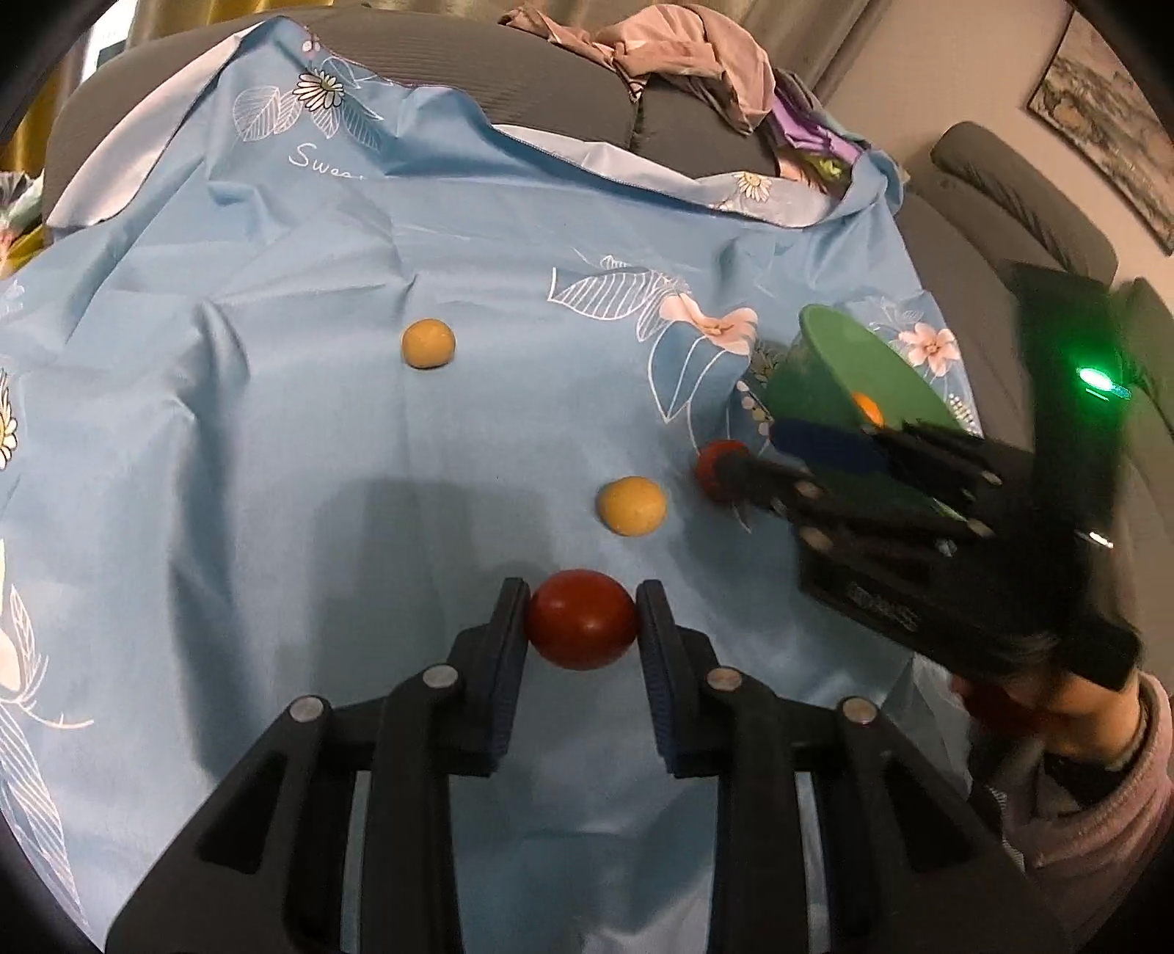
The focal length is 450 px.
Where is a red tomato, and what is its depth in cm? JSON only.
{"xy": [580, 617], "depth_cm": 10.4}
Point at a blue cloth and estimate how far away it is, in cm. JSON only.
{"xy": [246, 511], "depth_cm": 13.3}
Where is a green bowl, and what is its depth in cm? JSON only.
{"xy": [817, 359], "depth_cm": 21.3}
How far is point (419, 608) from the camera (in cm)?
14.3
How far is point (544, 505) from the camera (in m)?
0.19
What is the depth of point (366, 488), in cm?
16.1
